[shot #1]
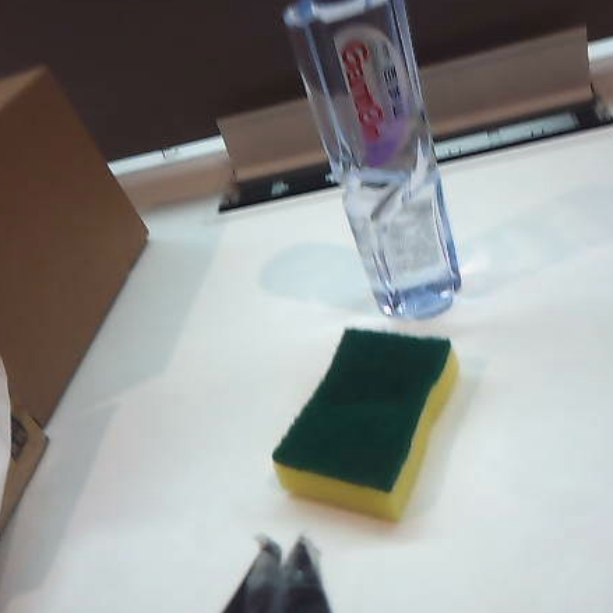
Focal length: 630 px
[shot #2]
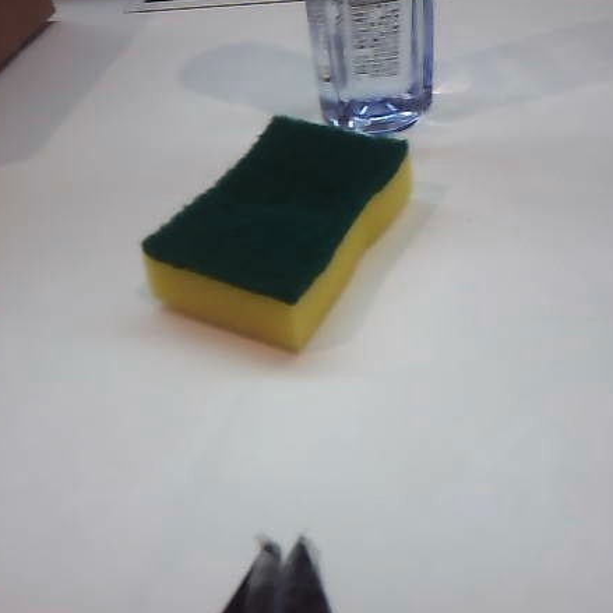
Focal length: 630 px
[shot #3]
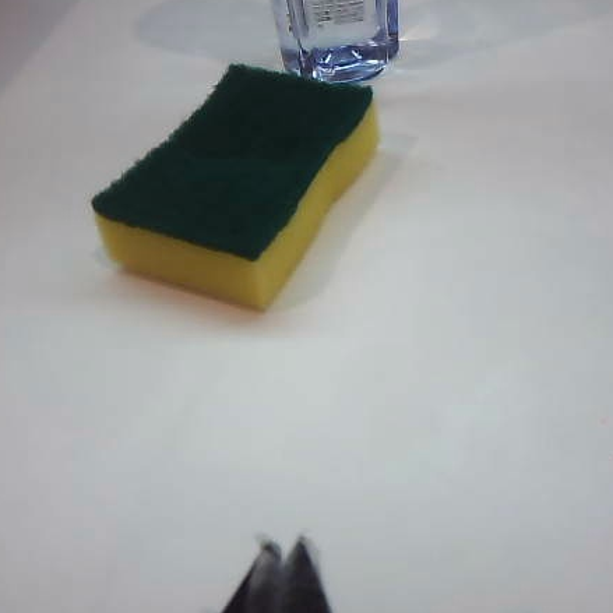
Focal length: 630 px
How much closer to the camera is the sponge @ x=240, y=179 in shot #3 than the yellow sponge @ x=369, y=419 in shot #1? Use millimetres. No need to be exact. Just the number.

104

